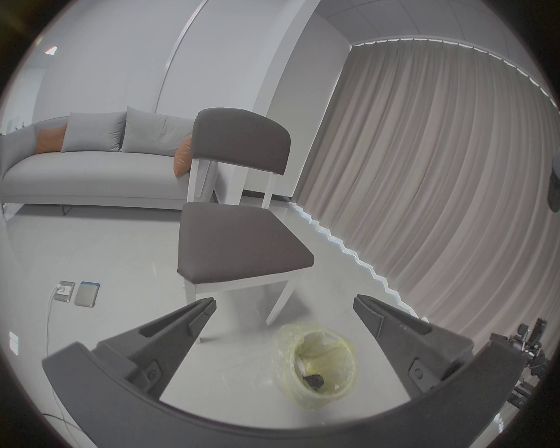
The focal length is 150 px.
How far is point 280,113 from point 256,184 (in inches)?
38.20

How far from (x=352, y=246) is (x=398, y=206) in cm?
64.2

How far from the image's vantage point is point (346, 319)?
777 millimetres

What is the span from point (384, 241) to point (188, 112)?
2369mm

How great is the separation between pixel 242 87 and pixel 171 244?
1468 millimetres

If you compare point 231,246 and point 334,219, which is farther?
point 334,219

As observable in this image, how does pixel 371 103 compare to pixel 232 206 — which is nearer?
pixel 232 206

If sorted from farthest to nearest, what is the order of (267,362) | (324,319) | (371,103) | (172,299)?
(371,103) → (324,319) → (172,299) → (267,362)

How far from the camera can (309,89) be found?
61.40 inches

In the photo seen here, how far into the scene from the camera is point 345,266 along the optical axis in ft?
4.330

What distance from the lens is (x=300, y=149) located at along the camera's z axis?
2.026 m

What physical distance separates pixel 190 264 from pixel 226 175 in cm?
108.6

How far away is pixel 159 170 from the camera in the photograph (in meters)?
0.777

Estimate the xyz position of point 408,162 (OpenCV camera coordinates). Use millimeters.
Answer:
(1198, -590, 1090)

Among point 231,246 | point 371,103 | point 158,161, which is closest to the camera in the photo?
point 231,246

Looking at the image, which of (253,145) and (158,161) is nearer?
(253,145)

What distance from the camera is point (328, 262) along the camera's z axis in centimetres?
127.9

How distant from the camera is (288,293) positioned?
0.530 metres

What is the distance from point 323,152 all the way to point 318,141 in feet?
0.734

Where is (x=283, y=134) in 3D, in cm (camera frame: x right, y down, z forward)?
(1.1, -37.2, 56.3)

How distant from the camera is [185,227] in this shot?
0.374 metres

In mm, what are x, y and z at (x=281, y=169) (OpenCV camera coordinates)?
(2, -238, 625)

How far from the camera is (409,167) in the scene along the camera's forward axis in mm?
1054
